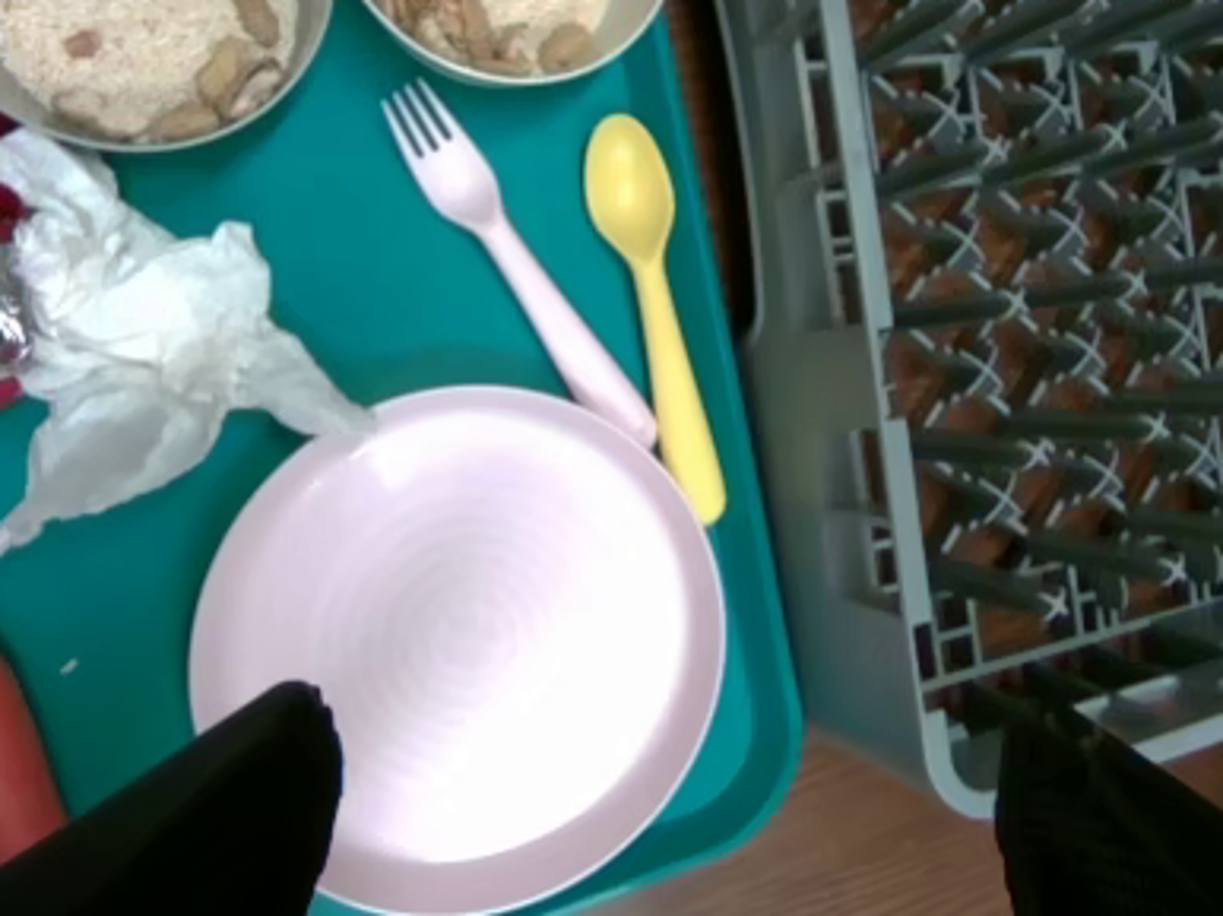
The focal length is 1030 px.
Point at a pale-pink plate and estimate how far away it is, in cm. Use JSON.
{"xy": [467, 572], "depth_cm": 37.6}
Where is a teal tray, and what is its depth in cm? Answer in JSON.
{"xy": [391, 293], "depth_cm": 37.2}
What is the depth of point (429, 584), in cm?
37.2
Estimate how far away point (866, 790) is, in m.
0.431
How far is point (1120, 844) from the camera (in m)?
0.072
